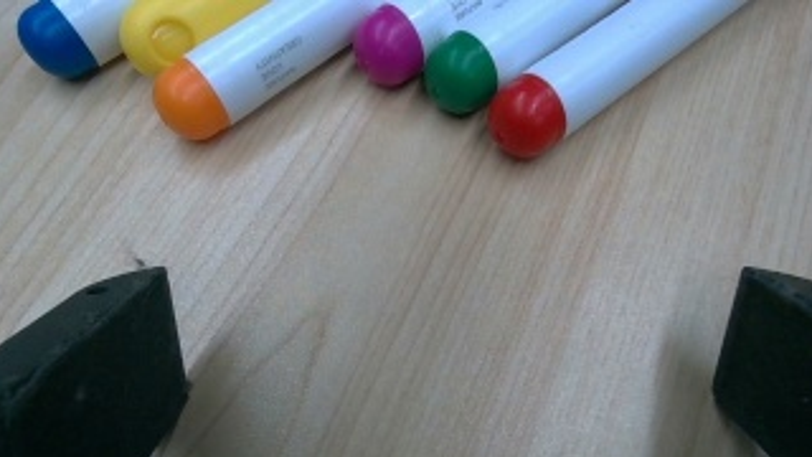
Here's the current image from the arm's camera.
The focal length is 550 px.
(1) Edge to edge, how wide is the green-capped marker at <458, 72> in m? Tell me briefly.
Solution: Edge to edge, the green-capped marker at <458, 72> spans 0.014 metres.
